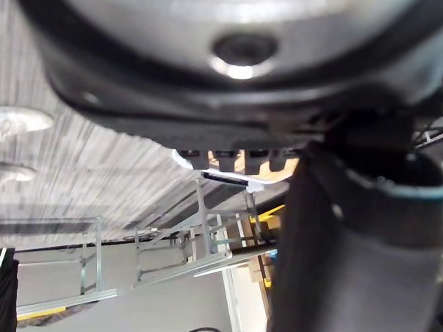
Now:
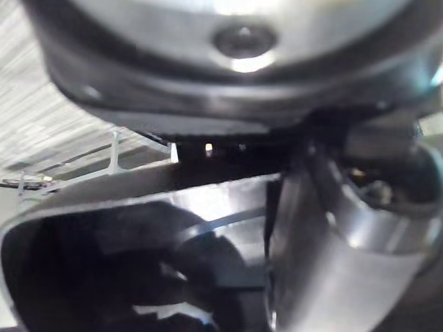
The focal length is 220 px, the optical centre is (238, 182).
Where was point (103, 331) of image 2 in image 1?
out of view
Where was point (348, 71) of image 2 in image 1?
moved
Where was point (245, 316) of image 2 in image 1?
out of view
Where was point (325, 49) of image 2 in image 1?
moved
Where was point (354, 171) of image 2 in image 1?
moved
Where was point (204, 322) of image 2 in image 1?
out of view
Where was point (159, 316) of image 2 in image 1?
out of view
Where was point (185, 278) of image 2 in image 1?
out of view
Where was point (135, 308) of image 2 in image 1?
out of view
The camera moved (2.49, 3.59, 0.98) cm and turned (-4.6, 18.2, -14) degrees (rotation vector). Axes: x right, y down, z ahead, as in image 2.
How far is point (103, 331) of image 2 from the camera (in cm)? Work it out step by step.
Match in image 1: out of view, so can't triangulate
Depth ≈ 10.9 cm
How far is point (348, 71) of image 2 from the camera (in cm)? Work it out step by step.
Match in image 1: it moved, so can't triangulate
Depth ≈ 5.2 cm
